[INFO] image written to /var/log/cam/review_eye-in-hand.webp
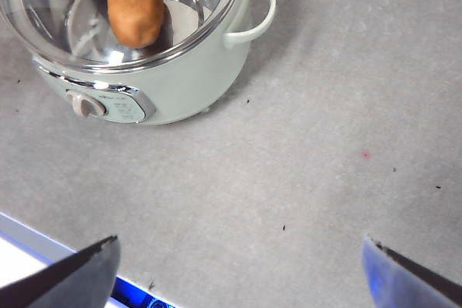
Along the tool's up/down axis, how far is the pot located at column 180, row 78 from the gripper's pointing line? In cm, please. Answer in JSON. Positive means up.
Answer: {"up_cm": 3.8}
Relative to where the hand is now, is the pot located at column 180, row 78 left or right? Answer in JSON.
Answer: {"result": "left"}
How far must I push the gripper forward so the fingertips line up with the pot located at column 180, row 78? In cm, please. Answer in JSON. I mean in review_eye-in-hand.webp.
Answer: {"result_cm": 24.0}
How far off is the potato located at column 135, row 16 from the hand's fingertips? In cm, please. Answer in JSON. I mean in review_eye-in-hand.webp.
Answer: {"result_cm": 31.8}
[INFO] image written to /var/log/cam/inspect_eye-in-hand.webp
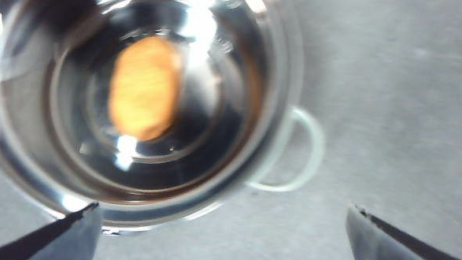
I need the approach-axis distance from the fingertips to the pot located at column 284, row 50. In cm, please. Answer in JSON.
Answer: {"result_cm": 16.9}
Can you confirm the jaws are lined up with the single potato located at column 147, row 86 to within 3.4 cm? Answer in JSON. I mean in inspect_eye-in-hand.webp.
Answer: {"result": false}
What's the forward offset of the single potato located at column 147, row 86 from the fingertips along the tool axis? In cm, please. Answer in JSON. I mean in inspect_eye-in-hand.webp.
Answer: {"result_cm": 16.9}
